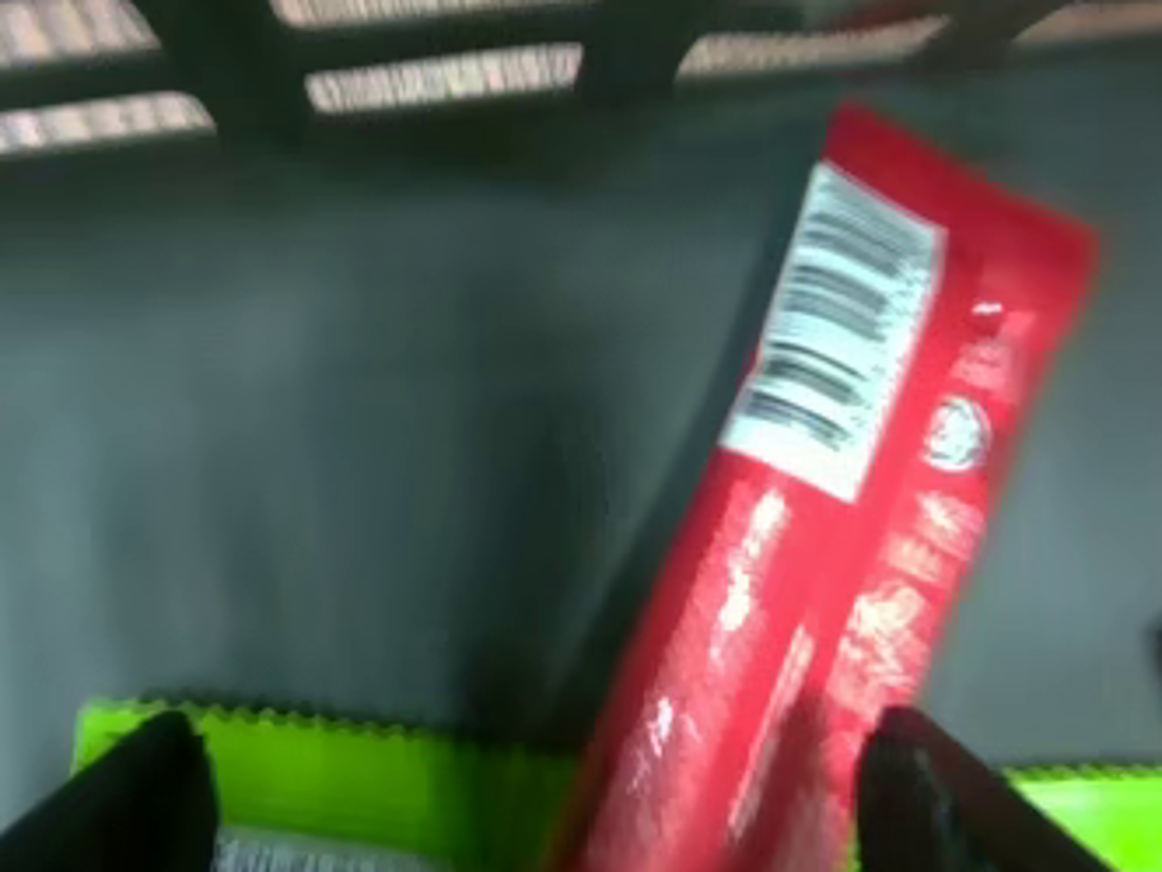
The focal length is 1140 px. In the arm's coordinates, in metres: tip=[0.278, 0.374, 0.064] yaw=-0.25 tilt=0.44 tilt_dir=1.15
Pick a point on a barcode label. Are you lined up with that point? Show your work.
Barcode label: pixel (855, 295)
Where the gripper would land: (505, 638)
Offset right in the image: about 0.036 m
Offset up in the image: about 0.041 m
Image right, in the arm's axes = (cos(yaw), sin(yaw)) = (cos(-0.25), sin(-0.25)) = (0.969, -0.247)
Image up, in the arm's axes = (-sin(yaw), cos(yaw)) = (0.247, 0.969)
Move = offset right * image right + offset up * image up = 0.036 * (0.969, -0.247) + 0.041 * (0.247, 0.969) = (0.045, 0.031) m
Goal = tip + move = (0.278, 0.374) + (0.045, 0.031) = (0.323, 0.405) m
Length of the move = sqrt(0.045^2 + 0.031^2) = 0.055 m
Lined up (within 0.02 m)? 0.055 >= 0.02, so no
